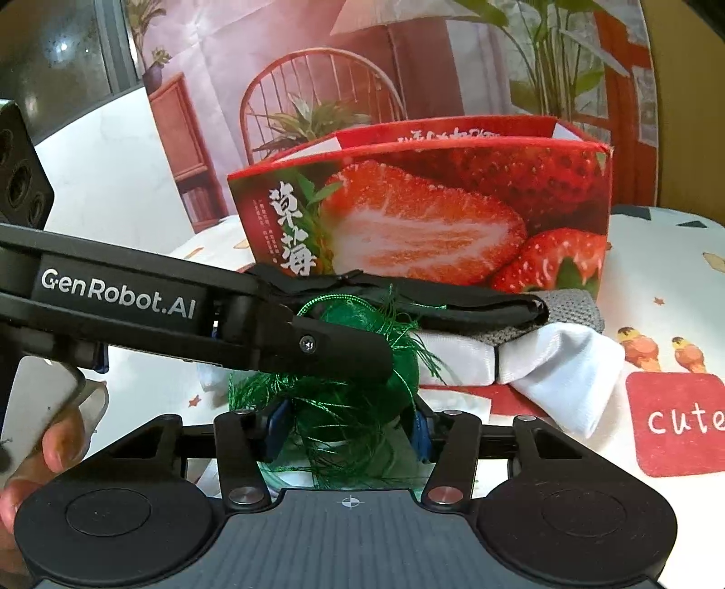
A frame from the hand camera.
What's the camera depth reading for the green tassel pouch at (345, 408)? Roughly 12.4 centimetres.
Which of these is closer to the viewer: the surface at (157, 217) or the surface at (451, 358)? That's the surface at (451, 358).
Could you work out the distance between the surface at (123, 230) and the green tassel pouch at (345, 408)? roughly 125.6 centimetres
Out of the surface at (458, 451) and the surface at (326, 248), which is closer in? The surface at (458, 451) is the nearer one.
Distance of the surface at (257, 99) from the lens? 65.3 centimetres from the camera.
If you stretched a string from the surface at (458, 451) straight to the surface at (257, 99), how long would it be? I'd say 82.7 centimetres.
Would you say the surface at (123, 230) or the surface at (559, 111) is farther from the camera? The surface at (123, 230) is the more distant one.
